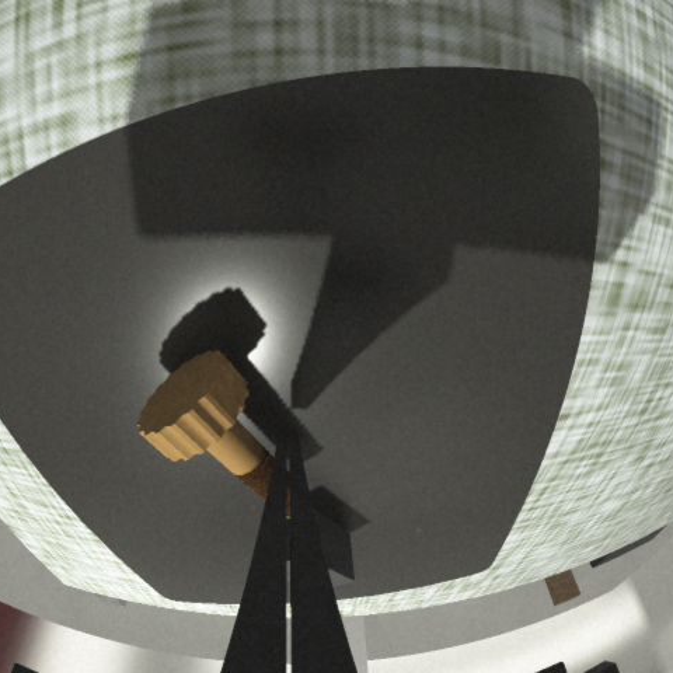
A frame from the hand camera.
> lateral offset of the bolt near [204, 419] from the gripper fingers, in centimeters?
Left 2.4cm.
> What lateral and vertical jog brings the TCP onto the line toward the point at [89, 537], in centimeters?
Left 14.6cm; down 13.5cm.
> Find: distance between gripper tips and the point at [150, 243]. Answer in centimeters.
~8.4cm.
> In this picture, the point at [56, 73] is left of the gripper or right?
Left.
> How far forward along the tool axis does the point at [56, 73] sit relative to the gripper's fingertips, in centimeters?
~0.7cm.
> How far does the TCP still need to travel forward to reach the level of the point at [89, 537], in centimeters?
~2.6cm.
> Let me know the depth of the bolt near [204, 419]. Answer in centimeters.
~10.3cm.
